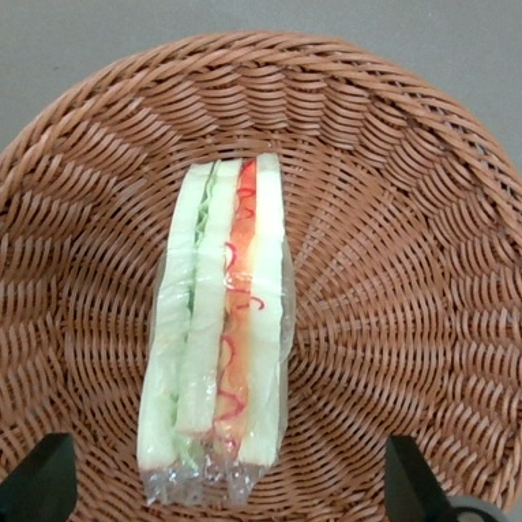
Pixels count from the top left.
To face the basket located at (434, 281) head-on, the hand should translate 100 mm to the right and 28 mm up.
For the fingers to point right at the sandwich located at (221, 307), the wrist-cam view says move up.
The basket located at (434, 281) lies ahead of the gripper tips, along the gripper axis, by 128 mm.
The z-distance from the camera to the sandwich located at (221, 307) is 204 mm.
